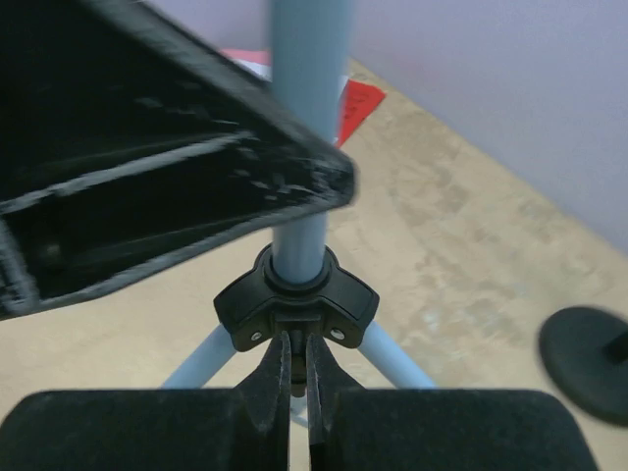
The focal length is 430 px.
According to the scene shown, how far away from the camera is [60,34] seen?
0.08 m

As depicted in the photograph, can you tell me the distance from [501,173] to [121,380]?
492 millimetres

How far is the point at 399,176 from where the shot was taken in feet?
1.75

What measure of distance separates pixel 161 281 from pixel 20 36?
0.36 meters

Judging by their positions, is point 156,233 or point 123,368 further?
point 123,368

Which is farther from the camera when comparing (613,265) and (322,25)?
(613,265)

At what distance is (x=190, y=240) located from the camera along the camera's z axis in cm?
10.1

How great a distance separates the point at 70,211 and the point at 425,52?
1.991 feet

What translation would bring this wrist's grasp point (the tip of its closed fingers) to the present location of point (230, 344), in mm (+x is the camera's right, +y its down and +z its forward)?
(-28, 5, 21)

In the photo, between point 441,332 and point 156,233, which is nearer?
point 156,233

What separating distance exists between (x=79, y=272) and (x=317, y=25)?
0.07 meters

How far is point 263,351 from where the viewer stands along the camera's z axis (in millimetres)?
372

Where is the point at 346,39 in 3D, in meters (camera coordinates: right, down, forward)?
(0.007, -0.044, 0.097)

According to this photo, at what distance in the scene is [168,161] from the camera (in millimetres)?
94

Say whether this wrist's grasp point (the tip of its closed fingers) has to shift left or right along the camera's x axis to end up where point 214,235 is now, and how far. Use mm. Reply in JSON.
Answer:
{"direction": "left", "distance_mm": 19}

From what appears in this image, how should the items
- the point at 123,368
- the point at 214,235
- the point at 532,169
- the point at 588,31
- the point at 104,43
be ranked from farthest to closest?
the point at 532,169 → the point at 588,31 → the point at 123,368 → the point at 214,235 → the point at 104,43

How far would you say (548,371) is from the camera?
374 millimetres

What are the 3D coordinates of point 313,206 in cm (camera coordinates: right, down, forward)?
(0.0, -0.8, 11.3)

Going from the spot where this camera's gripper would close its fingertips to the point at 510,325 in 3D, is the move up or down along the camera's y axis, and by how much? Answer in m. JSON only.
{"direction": "down", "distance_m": 0.048}

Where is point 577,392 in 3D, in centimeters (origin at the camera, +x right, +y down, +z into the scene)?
(21.9, 13.1, 35.3)

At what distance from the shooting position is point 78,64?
0.08 metres

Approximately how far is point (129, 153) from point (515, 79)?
52.6 cm

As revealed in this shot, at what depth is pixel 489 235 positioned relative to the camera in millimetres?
478

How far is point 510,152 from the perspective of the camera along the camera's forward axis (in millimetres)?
545

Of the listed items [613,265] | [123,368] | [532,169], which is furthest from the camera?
[532,169]

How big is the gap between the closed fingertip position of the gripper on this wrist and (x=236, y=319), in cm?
2.6

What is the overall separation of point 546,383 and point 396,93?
45.7 cm
